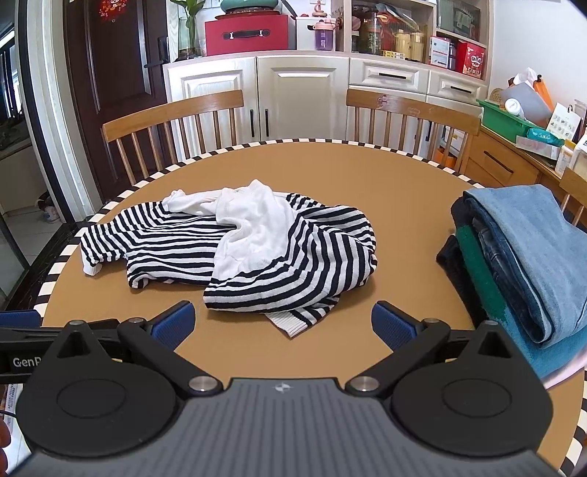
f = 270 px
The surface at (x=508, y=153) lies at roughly 69.9 centimetres from the camera.
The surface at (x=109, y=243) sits 34.4 centimetres from the camera.
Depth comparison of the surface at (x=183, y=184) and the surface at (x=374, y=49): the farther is the surface at (x=374, y=49).
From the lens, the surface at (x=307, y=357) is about 24.4 centimetres away.
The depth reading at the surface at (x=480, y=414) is 3.8 centimetres.
